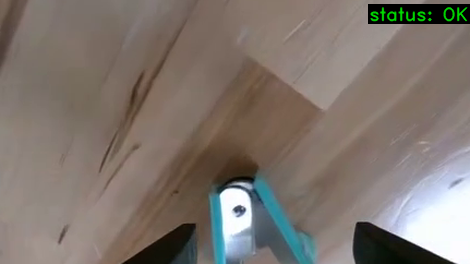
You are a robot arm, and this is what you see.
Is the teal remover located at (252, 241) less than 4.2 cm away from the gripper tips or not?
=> Yes
